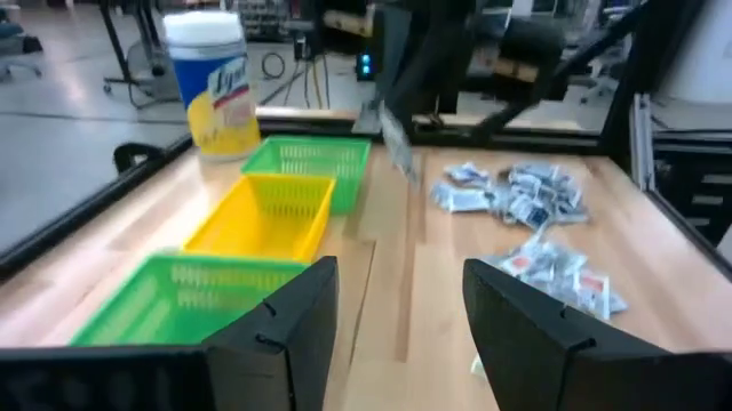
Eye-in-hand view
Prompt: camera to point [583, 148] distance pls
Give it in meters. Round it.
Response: The camera is 0.61 meters from point [583, 148].

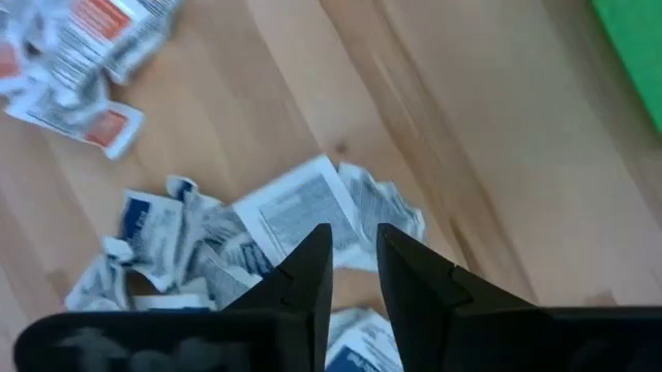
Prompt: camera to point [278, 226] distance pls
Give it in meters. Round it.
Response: The camera is 0.16 meters from point [278, 226].

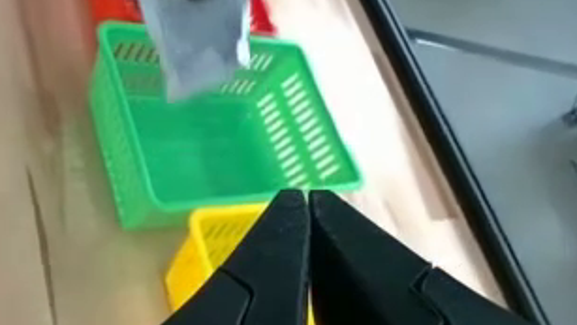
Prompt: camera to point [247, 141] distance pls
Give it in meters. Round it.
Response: The camera is 0.43 meters from point [247, 141].

